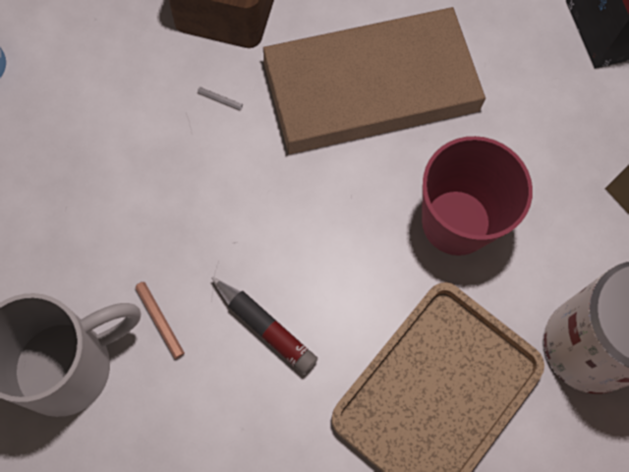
The distance of the mug near (52, 352) from the box near (372, 80) is about 32.7 cm.
The camera depth at the point at (470, 427) is 61.3 cm.
From the lens, the mug near (52, 352) is about 62.0 cm away.
The point at (519, 363) and the point at (402, 308) sit about 9.7 cm from each other.
From the lens, the box near (372, 80) is about 67.5 cm away.
